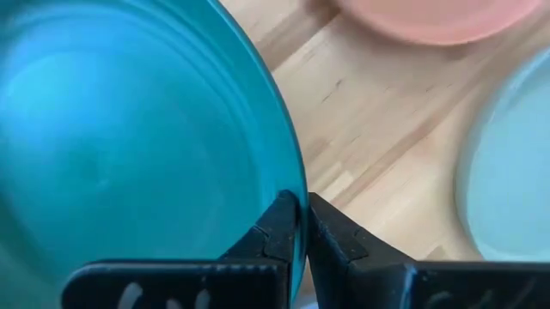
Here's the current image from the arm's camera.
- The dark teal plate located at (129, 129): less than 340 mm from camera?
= yes
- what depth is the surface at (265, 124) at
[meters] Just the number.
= 0.115
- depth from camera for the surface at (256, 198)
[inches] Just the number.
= 5.2
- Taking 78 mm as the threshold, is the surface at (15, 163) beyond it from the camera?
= yes
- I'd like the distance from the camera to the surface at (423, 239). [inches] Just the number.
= 8.2
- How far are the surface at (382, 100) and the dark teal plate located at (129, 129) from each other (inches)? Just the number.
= 5.8
